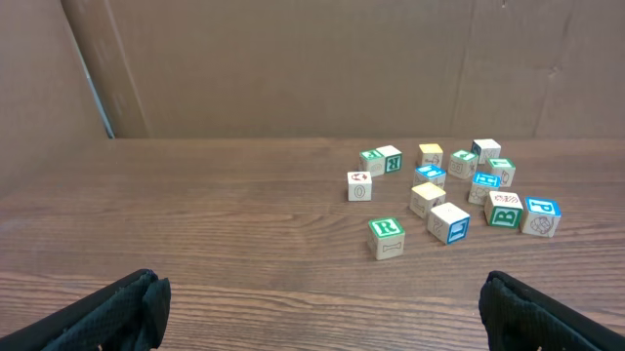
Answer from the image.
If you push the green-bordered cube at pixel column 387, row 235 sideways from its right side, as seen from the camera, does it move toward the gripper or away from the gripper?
Toward the gripper.

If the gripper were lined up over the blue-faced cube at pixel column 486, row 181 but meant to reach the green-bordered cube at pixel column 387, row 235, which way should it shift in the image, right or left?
Left.

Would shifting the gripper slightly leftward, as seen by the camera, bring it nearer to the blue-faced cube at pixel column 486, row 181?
No.

